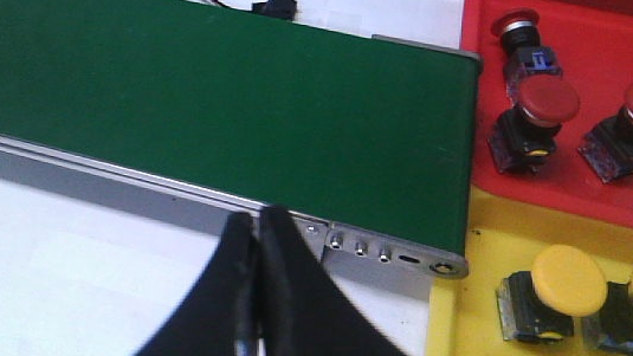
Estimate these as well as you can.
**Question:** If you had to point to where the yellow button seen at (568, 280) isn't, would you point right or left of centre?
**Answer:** left

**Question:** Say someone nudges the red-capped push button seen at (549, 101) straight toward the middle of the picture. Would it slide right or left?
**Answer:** left

